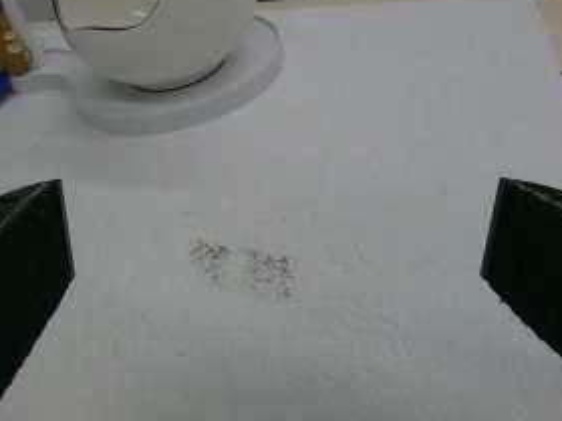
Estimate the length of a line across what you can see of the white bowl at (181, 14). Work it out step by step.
Actual span ≈ 12.8 cm
Edges: (57, 14), (252, 14)
Span in pixels = 252 − 57 = 195 px
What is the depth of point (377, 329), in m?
0.16
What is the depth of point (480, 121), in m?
0.23
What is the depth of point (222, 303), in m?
0.18
